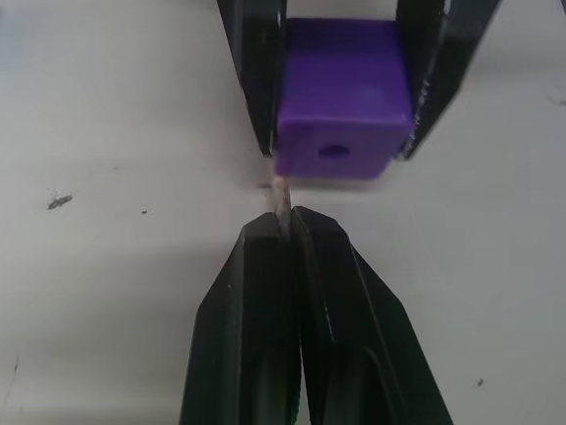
Input: How long does the purple block measure from end to end?
Options: 2.5 centimetres | 3.6 centimetres | 5.3 centimetres
Output: 3.6 centimetres
